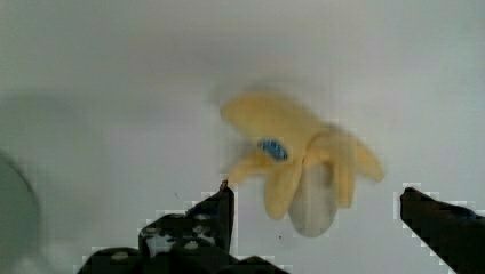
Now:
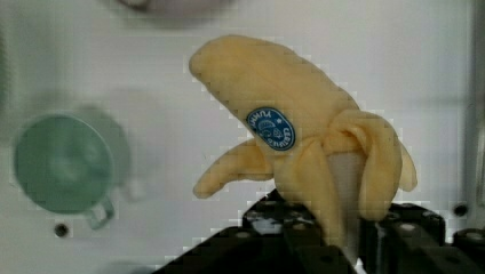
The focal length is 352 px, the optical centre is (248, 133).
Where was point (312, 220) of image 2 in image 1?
on the gripper
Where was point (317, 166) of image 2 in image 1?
moved
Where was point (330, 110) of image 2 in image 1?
moved
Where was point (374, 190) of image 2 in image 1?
moved
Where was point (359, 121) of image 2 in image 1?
moved
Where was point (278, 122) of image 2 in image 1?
moved
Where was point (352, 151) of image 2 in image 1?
moved
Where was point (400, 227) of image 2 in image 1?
on the gripper
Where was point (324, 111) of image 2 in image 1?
moved
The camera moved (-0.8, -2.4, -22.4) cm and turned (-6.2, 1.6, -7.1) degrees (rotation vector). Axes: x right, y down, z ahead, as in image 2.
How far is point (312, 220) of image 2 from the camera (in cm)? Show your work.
Match in image 1: it moves with the camera, so can't triangulate
Estimated depth ≈ 13.0 cm
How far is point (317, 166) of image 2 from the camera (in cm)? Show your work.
Match in image 1: it moved, so can't triangulate
Estimated depth ≈ 14.4 cm
